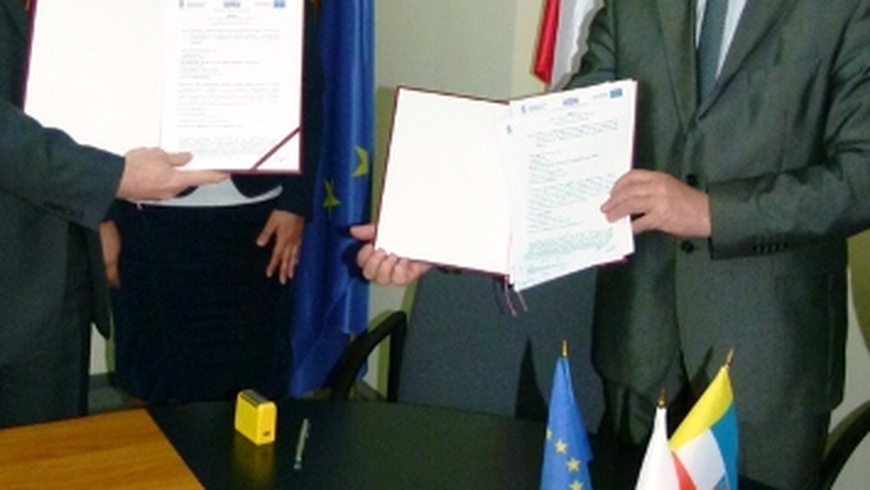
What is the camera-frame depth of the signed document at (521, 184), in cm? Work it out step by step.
Edges: (376, 223), (631, 223)
Real span across the view ≈ 34.4 cm
Span in the image = 631 - 376 = 255 px
Focal length ≈ 1130 px
Distance = focal length · real span / span in the image = 1130 · 34.4 / 255 = 152.4 cm
